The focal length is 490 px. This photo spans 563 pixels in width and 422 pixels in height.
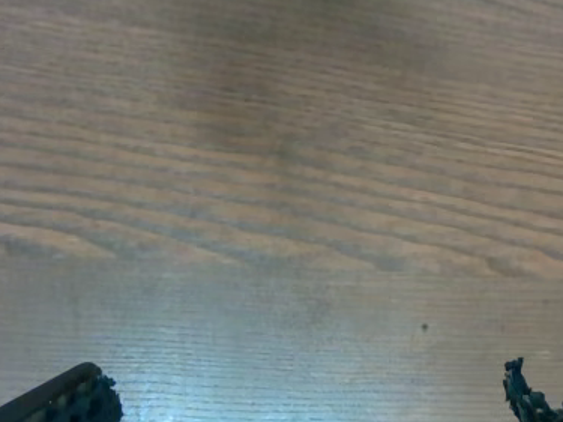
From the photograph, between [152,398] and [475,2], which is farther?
[475,2]

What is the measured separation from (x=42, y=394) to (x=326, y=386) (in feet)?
0.827

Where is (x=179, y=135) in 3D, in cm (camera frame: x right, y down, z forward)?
(-6.1, -4.6, 31.1)

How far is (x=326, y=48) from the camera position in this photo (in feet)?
1.053

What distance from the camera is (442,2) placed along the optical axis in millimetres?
329

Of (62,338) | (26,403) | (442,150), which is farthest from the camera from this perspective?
(442,150)

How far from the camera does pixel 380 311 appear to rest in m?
0.315

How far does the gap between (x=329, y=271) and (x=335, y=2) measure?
17.7 centimetres

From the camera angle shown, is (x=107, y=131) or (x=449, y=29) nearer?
(x=107, y=131)

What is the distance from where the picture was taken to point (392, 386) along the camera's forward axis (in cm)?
31.4

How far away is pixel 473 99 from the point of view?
1.074 ft

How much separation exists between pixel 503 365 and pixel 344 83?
0.729 ft

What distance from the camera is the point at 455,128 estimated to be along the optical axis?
32.5 cm

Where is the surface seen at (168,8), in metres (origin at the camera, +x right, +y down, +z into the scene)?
(-0.068, -0.125, 0.315)

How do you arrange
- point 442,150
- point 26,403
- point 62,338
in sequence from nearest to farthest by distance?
point 26,403, point 62,338, point 442,150

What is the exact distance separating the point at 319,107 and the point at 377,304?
134 mm

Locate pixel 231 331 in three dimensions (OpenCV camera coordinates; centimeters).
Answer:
(-2.9, 7.5, 30.8)

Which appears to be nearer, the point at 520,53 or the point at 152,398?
the point at 152,398

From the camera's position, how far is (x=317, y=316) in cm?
31.2

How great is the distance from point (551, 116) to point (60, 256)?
33.8 cm

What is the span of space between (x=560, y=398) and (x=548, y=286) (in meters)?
0.082

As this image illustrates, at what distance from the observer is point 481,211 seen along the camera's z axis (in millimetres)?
324

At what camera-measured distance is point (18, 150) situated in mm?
304
